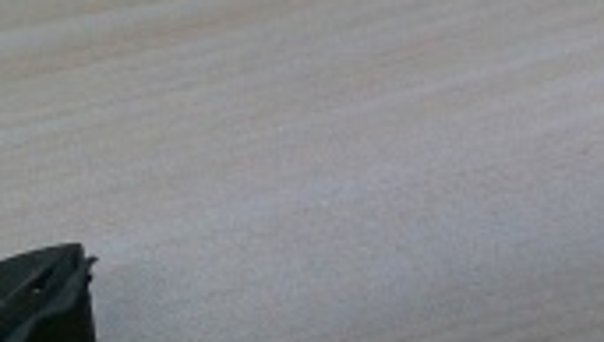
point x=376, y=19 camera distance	0.13 meters
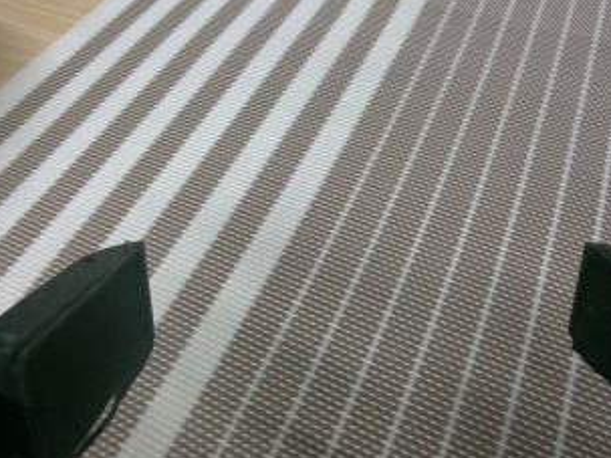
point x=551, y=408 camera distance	0.11 meters
